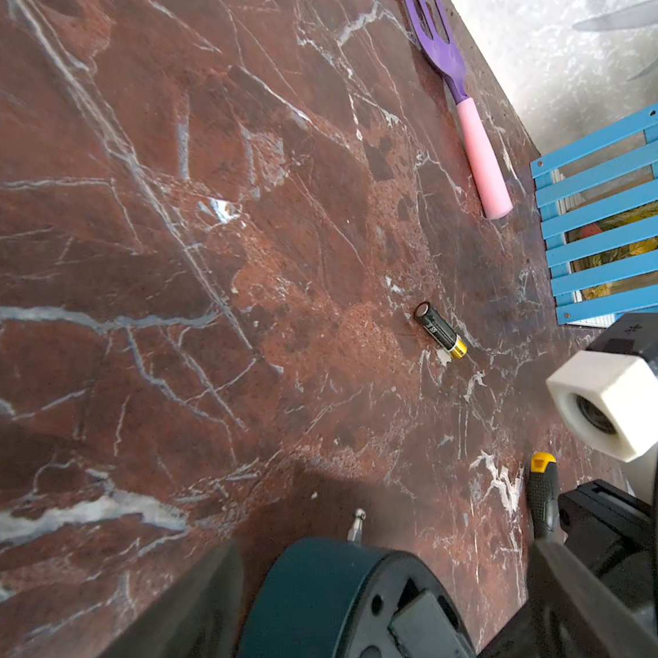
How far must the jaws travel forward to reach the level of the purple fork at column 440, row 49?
Around 35.8 cm forward.
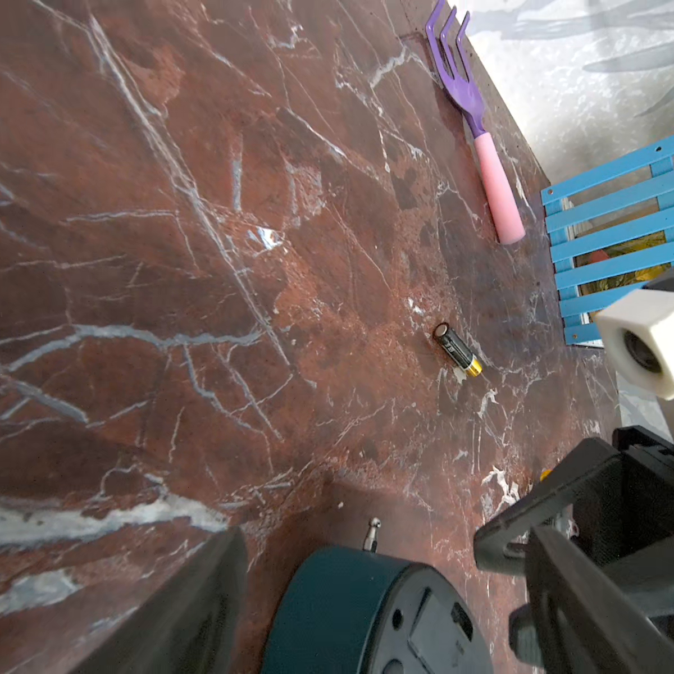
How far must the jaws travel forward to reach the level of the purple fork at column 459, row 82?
Around 36.7 cm forward.
